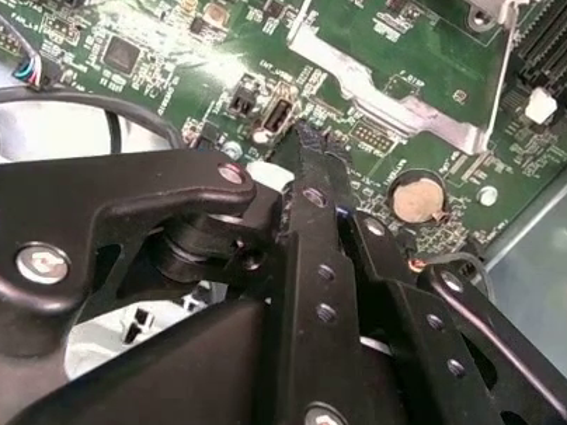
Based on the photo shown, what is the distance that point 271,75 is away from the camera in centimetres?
19.7

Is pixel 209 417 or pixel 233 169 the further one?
pixel 233 169

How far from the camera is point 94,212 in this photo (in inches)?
3.26

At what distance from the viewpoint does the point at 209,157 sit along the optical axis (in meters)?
0.119

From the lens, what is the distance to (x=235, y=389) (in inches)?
2.78

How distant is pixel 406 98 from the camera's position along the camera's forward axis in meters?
0.199

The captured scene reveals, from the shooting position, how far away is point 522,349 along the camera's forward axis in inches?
4.25

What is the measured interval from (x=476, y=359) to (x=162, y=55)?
14.5 cm

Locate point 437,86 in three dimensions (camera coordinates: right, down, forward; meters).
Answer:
(0.054, -0.045, 0.196)

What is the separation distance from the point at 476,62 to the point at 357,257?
0.355 feet

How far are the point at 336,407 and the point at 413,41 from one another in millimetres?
151

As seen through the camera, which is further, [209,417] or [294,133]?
[294,133]

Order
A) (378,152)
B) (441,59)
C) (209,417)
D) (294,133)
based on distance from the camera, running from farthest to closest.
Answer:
(378,152)
(441,59)
(294,133)
(209,417)

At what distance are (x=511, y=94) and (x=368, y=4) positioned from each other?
5.6 centimetres

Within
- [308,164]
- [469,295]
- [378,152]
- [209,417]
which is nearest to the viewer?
[209,417]

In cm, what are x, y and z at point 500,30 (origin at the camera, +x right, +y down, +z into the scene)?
(7.2, -6.1, 18.5)

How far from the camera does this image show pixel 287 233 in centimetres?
10.6

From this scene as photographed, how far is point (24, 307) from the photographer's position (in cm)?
6.4

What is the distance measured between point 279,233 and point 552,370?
0.057 metres

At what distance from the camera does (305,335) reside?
7.7 centimetres

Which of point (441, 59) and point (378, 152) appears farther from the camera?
point (378, 152)

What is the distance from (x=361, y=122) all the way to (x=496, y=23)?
0.056 metres

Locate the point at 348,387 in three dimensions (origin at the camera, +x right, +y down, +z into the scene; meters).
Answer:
(0.008, 0.022, 0.071)
